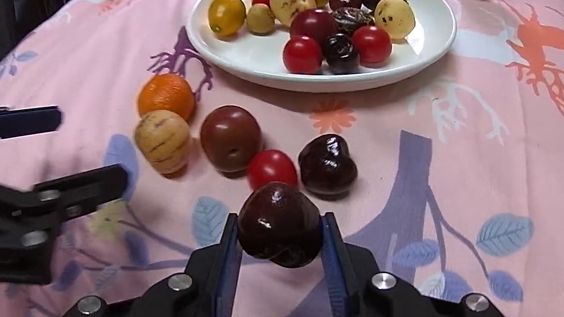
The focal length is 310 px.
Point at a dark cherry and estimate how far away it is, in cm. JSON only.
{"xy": [280, 223], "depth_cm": 10.2}
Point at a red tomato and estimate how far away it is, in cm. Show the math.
Position in the image: (268, 165)
Endpoints: (247, 171), (294, 166)
Span in pixels = √((294 - 247)² + (171 - 166)²) = 47 px
Real span ≈ 2.7 cm
Distance from the camera = focal length × real span / span in pixels = 310 × 2.7 / 47 = 17.8 cm
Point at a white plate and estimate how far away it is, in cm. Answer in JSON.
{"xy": [436, 18], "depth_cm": 26.2}
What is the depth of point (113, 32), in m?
0.356
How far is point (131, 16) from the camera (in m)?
0.382
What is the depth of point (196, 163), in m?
0.208
